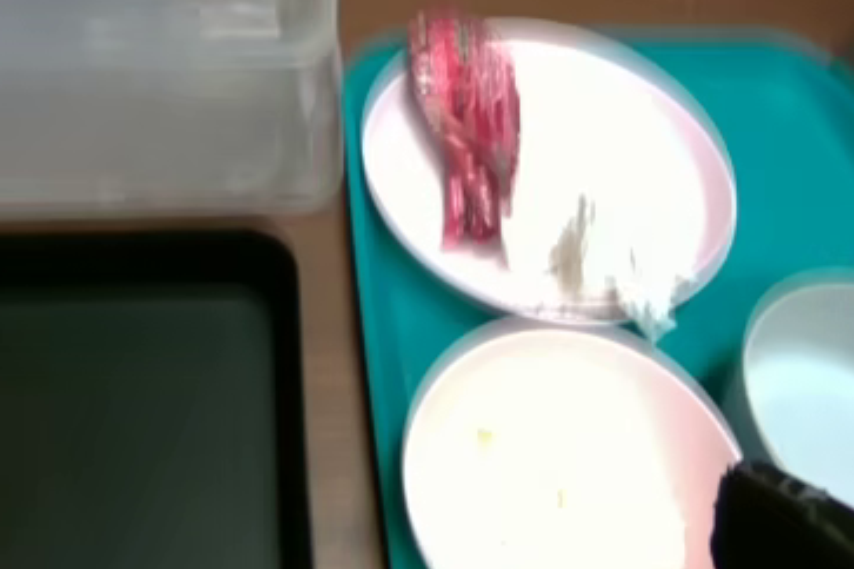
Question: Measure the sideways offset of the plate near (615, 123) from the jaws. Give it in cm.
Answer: Right: 14.3 centimetres.

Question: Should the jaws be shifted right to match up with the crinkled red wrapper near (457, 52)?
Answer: Yes.

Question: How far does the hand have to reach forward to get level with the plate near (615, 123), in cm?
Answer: 32.7 centimetres.

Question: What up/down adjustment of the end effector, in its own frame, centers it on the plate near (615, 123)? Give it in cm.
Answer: Down: 6.5 centimetres.

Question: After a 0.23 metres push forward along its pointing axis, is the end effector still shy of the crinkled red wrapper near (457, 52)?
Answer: Yes.

